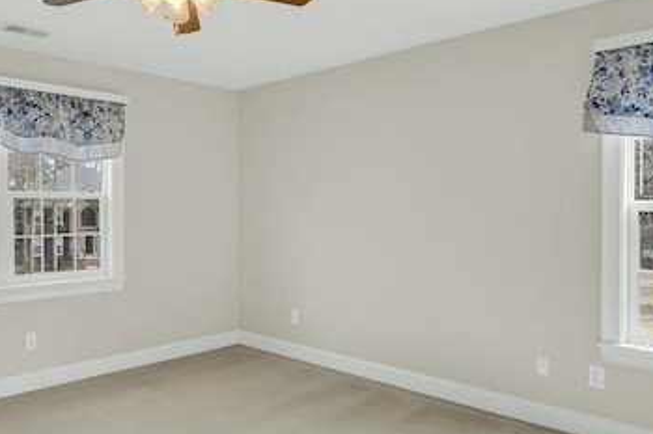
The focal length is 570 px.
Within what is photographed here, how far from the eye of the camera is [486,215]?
12.7 ft

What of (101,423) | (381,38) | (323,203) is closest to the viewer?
(101,423)

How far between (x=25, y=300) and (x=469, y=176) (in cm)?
323

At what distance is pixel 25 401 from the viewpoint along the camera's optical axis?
12.2 ft

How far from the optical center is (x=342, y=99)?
15.2ft

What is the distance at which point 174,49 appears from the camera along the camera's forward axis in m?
4.06

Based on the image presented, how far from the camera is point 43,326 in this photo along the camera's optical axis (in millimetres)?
4033

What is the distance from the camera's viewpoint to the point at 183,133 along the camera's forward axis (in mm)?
4994

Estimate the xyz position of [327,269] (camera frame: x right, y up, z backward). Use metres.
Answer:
(-0.01, -0.43, -4.78)

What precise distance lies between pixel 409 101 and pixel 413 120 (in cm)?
14

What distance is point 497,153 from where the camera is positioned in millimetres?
3821

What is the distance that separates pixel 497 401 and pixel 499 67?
2.13 m

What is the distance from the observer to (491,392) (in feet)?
12.6

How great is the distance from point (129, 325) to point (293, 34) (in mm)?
2639

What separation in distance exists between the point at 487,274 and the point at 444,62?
1465 millimetres

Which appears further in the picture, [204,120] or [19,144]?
[204,120]

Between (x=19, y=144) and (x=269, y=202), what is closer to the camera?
(x=19, y=144)

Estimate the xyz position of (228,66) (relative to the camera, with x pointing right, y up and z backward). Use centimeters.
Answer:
(-80, 121, -455)

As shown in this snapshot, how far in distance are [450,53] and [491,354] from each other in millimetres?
2027

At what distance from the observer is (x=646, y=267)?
338 centimetres

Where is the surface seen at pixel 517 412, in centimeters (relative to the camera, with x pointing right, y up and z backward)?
(117, -122, -373)

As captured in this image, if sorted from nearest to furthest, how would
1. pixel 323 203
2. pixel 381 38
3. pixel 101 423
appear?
1. pixel 101 423
2. pixel 381 38
3. pixel 323 203

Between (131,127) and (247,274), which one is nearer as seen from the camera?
(131,127)
